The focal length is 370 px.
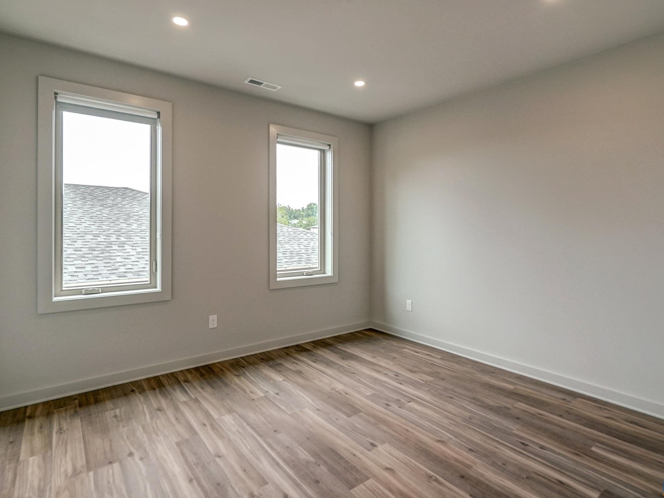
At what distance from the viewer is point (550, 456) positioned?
2.04 metres

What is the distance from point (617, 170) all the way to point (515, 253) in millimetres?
962

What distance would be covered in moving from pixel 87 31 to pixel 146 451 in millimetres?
2735

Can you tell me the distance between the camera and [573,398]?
277cm

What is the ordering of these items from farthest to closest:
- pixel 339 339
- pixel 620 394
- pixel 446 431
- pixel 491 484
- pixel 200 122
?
1. pixel 339 339
2. pixel 200 122
3. pixel 620 394
4. pixel 446 431
5. pixel 491 484

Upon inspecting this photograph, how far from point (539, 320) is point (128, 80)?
3973mm

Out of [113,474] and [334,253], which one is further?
[334,253]

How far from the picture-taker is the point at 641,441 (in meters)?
2.20

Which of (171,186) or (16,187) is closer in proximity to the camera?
(16,187)

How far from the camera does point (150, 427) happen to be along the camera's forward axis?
229 centimetres

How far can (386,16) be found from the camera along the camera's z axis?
7.65ft

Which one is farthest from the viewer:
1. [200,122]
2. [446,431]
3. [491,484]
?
[200,122]

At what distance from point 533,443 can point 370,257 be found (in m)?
2.91

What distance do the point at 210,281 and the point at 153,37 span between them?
78.6 inches

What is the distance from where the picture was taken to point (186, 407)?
255cm

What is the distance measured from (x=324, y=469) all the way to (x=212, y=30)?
111 inches

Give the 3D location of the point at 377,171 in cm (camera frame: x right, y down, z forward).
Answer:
(58, -99, 466)

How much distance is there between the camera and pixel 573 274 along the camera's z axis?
9.65ft

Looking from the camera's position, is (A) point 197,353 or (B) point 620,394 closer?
(B) point 620,394

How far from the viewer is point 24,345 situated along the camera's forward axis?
8.43 ft

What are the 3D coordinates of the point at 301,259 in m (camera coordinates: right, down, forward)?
(-0.36, 0.12, 4.24)

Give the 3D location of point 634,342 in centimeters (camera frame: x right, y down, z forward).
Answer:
(215, 66, 265)

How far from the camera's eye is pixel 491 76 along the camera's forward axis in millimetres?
3227
